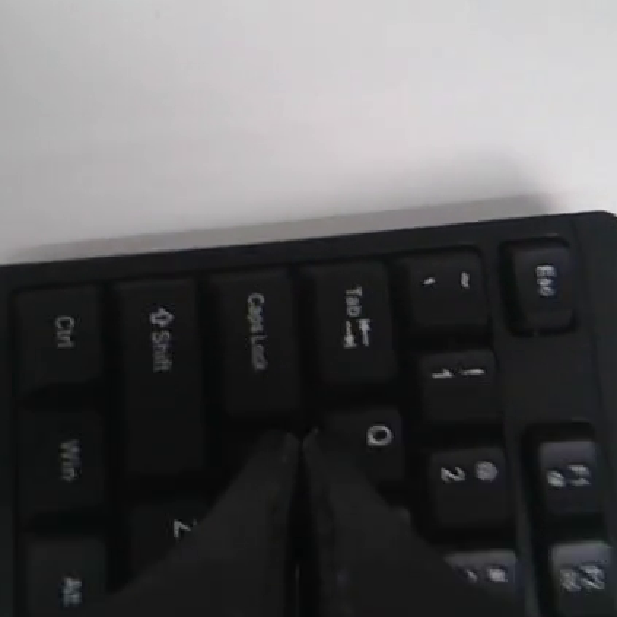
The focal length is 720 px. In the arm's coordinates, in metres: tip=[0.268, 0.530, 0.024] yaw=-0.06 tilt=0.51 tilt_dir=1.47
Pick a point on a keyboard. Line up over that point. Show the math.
Keyboard: at (468, 353)
Spot straight below the gripper: (290, 501)
Offset right in the image ≈ 0.033 m
Offset up in the image ≈ 0.030 m
Image right, in the arm's axes = (cos(yaw), sin(yaw)) = (cos(-0.06), sin(-0.06)) = (0.998, -0.060)
Image up, in the arm's axes = (-sin(yaw), cos(yaw)) = (0.060, 0.998)
Move = offset right × image right + offset up × image up = 0.033 × (0.998, -0.060) + 0.030 × (0.060, 0.998) = (0.035, 0.028) m
New position = tip + move = (0.268, 0.530) + (0.035, 0.028) = (0.303, 0.558) m
Distance to move = √(0.035² + 0.028²) = 0.045 m
Lined up already (within 0.02 m)? 0.045 ≥ 0.02, so no
